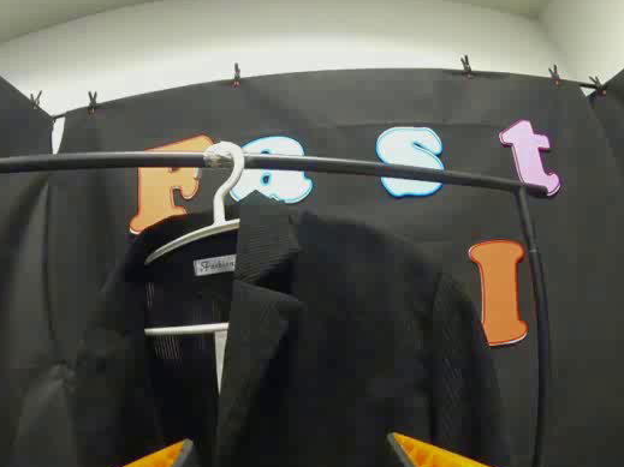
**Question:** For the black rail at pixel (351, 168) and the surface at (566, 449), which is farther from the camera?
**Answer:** The surface at (566, 449), by depth.

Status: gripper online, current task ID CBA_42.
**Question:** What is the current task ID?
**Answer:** The current task ID is CBA_42.

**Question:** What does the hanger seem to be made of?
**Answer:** White plastic

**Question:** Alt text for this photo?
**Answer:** A garment hangs from a rack in front of a backdrop with colourful letters on it.

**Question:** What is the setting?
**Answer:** It is an indoor space enclosed by dark sheets, with a pale wall visible above them.

